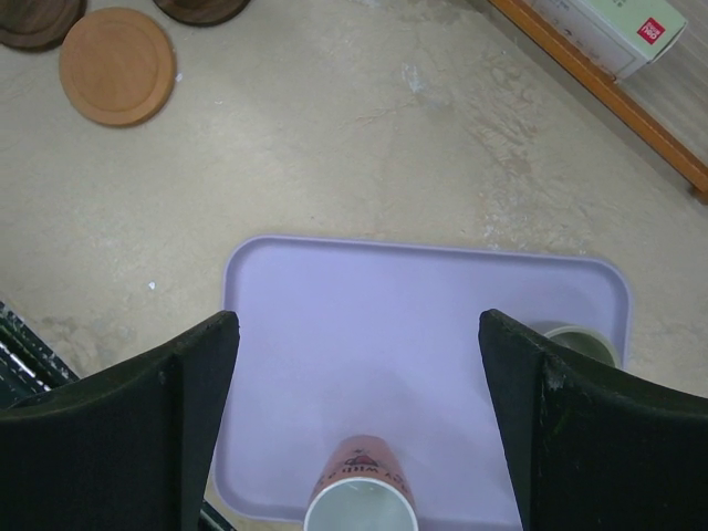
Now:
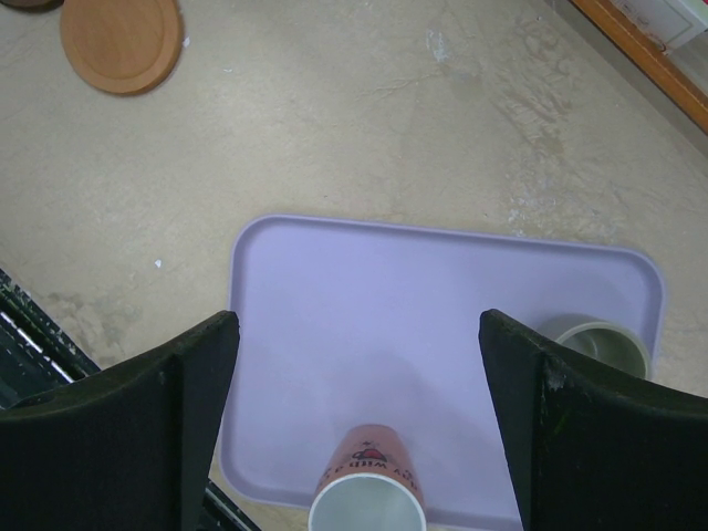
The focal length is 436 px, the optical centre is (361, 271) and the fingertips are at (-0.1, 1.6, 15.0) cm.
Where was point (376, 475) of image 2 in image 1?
[368, 478]
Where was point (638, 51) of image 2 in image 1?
[592, 81]
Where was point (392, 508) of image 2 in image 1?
[384, 512]
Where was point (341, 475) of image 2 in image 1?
[334, 480]
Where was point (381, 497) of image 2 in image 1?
[373, 501]
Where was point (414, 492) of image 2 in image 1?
[406, 494]
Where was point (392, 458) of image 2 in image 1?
[383, 463]
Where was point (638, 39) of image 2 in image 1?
[591, 70]
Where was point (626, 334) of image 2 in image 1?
[598, 338]
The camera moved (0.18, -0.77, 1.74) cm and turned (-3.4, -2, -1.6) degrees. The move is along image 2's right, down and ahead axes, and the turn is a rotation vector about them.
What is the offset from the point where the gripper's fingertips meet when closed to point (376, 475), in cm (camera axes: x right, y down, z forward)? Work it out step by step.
Same point in image 1: (368, 478)
Lens distortion: small
Corrected for the turn = (368, 478) rotated by (3.4, 2, 1.6) degrees = (378, 448)
Shift in y = 448 - 475 = -27 px
Pixels from centre = 448 - 271 = 177 px
Depth = (focal length * move down - pixels from centre * move ahead) / shift = (436 * (-0.77) - 177 * 1.74) / (-27) = (-335.72 - 307.98) / (-27) = -643.7 / (-27) = 23.8 cm
Right of the camera = (x - centre x) * depth / focal length = (376 - 361) * 23.8 / 436 = 0.8 cm
Down from the camera = (y - centre y) * depth / focal length = (475 - 271) * 23.8 / 436 = 11.1 cm
From the fingertips = (right, down, depth) - fingertips = (0.8, 11.1, 23.8) - (-0.1, 1.6, 15.0) = (0.9, 9.5, 8.8) cm
Between the fingers? no
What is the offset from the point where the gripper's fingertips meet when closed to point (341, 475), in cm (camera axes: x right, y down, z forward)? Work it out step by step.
Same point in image 1: (334, 480)
Lens distortion: small
Corrected for the turn = (334, 480) rotated by (3.4, 2, 1.6) degrees = (344, 448)
Shift in y = 448 - 475 = -27 px
Pixels from centre = 448 - 271 = 177 px
Depth = (focal length * move down - pixels from centre * move ahead) / shift = (436 * (-0.77) - 177 * 1.74) / (-27) = (-335.72 - 307.98) / (-27) = -643.7 / (-27) = 23.8 cm
Right of the camera = (x - centre x) * depth / focal length = (341 - 361) * 23.8 / 436 = -1.1 cm
Down from the camera = (y - centre y) * depth / focal length = (475 - 271) * 23.8 / 436 = 11.1 cm
From the fingertips = (right, down, depth) - fingertips = (-1.1, 11.1, 23.8) - (-0.1, 1.6, 15.0) = (-1.0, 9.5, 8.8) cm
Between the fingers? no
